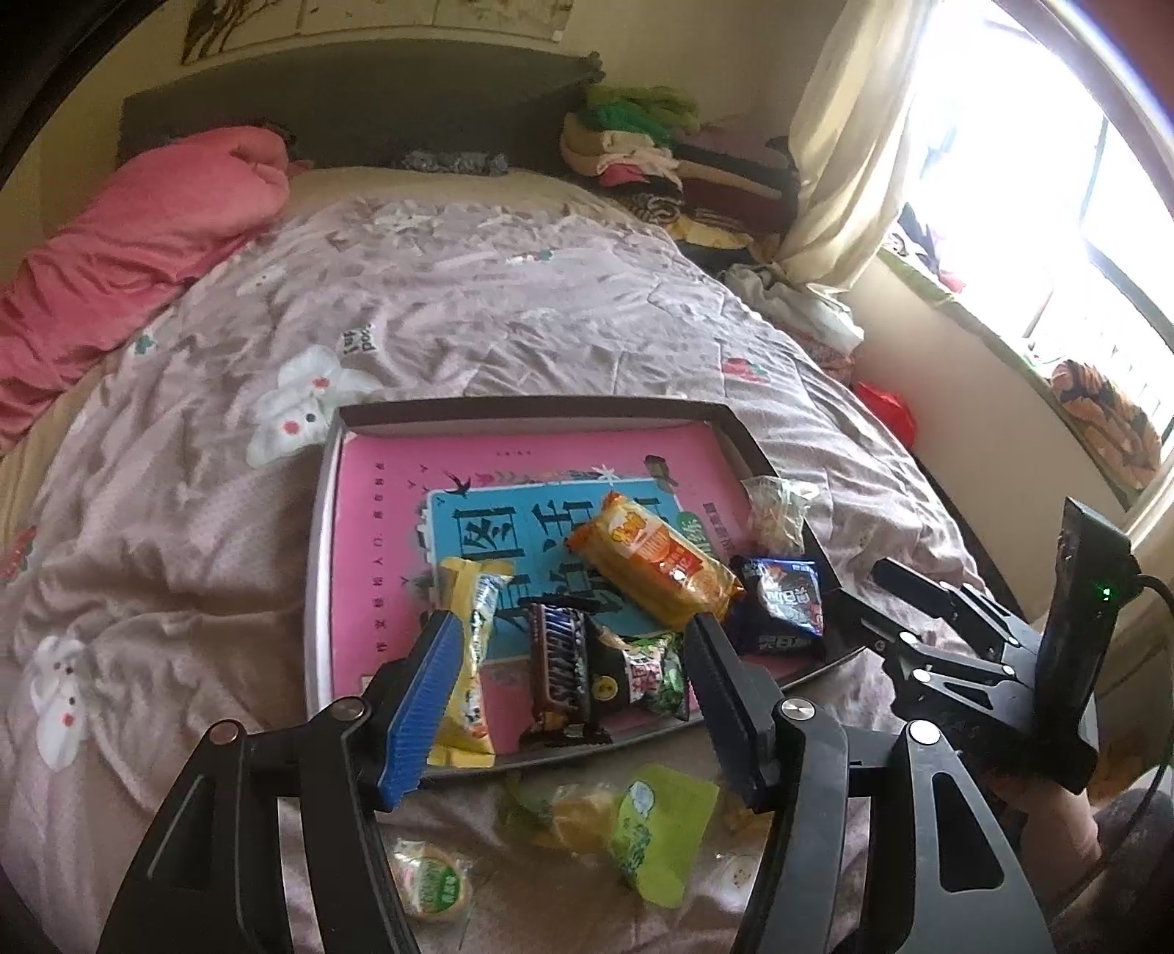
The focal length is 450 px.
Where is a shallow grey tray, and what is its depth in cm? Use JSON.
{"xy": [316, 587], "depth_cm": 19.7}
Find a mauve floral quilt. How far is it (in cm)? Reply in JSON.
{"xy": [456, 309], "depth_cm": 45.8}
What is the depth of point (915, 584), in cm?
21.0
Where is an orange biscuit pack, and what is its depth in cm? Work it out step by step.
Pixel: (652, 565)
Edges: (596, 515), (720, 619)
Apparent span = √((720 − 596)² + (619 − 515)²) = 162 px
Physical span ≈ 9.0 cm
Distance from the camera = focal length × physical span ÷ apparent span = 450 × 9.0 ÷ 162 = 25.0 cm
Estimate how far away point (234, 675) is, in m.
0.168
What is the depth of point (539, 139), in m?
1.439
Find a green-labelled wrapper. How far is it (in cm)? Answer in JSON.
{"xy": [646, 821], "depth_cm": 14.4}
